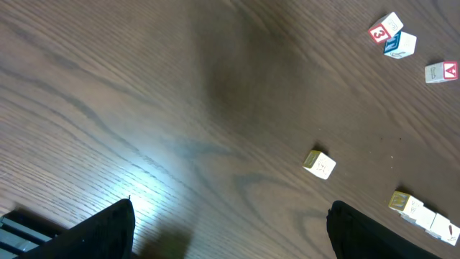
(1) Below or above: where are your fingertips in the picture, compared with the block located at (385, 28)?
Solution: below
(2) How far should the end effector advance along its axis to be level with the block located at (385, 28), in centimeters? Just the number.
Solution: 32.5
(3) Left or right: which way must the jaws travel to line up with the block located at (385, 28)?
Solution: right
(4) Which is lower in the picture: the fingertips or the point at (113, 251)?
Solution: the point at (113, 251)
